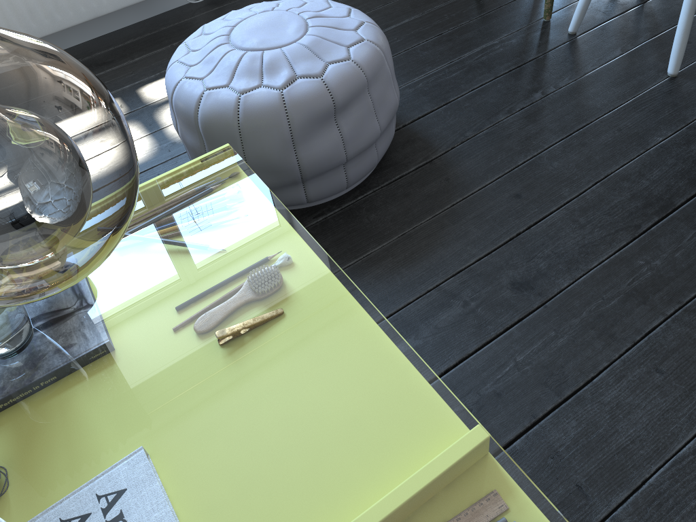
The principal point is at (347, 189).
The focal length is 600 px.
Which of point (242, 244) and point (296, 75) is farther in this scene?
point (242, 244)

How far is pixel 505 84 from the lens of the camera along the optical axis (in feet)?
6.13

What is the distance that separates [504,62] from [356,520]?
418 cm

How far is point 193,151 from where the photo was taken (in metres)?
1.49

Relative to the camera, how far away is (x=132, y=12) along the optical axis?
99.3 inches

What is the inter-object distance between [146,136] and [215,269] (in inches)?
357

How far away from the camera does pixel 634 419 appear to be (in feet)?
3.47

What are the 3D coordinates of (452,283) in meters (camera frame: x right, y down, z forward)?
(0.23, 0.21, 1.33)

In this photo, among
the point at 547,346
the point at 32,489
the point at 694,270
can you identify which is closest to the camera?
the point at 547,346

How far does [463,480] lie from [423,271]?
9.25 metres

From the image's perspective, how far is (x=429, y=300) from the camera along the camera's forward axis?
4.27 feet

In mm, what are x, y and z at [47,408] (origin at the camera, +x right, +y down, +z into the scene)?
(-5005, 3656, 9982)

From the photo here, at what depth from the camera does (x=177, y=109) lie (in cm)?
144

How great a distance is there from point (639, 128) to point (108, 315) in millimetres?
10406

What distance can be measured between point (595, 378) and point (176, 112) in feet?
3.58

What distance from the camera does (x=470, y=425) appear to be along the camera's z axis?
9.46 m

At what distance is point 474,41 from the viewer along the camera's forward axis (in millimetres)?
2087

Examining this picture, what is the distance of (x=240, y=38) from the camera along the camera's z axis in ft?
4.85

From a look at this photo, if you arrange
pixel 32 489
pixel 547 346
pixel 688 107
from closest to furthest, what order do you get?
pixel 547 346 → pixel 688 107 → pixel 32 489

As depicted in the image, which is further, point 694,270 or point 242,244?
point 242,244

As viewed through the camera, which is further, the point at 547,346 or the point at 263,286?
the point at 263,286

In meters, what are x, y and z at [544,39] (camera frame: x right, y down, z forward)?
(0.67, -0.51, 2.04)

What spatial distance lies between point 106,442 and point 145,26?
9.51 metres
